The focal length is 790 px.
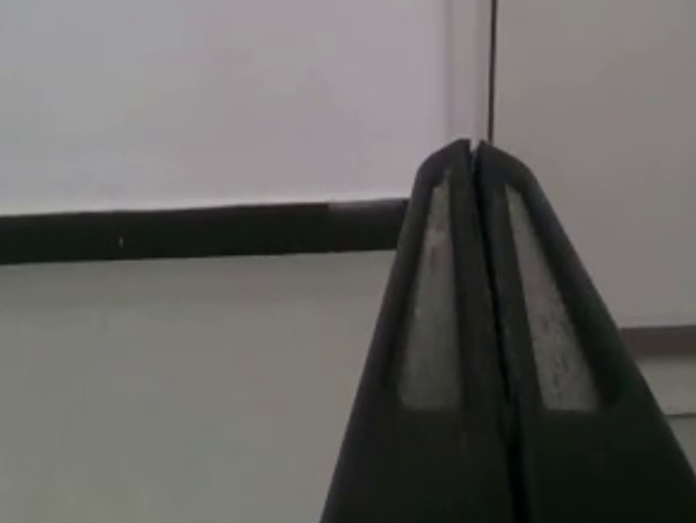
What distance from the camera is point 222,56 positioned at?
0.64 meters

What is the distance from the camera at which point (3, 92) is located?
67.0 centimetres

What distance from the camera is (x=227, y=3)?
613 mm

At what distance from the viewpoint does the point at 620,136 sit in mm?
429

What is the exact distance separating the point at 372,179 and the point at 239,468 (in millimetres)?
273

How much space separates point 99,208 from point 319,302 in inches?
8.77

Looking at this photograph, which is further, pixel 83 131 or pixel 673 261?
pixel 83 131

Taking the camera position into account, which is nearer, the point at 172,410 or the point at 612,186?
the point at 612,186

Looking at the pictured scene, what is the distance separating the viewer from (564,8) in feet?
1.24

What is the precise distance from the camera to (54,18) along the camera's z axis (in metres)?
0.63

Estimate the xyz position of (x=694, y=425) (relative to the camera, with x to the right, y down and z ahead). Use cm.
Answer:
(27.7, 13.2, 61.7)

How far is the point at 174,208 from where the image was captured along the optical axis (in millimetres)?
738

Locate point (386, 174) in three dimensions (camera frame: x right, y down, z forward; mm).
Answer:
(35, -80, 713)

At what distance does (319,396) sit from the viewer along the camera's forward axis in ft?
2.15

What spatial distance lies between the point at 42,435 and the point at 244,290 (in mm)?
202

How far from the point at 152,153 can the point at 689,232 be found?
45.6 cm

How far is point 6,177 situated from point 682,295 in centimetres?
58.3

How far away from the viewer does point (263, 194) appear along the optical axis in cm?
72.7

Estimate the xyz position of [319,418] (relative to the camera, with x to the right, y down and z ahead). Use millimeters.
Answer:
(-23, 125, 642)

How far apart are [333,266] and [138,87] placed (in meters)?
0.23

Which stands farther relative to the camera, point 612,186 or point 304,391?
point 304,391
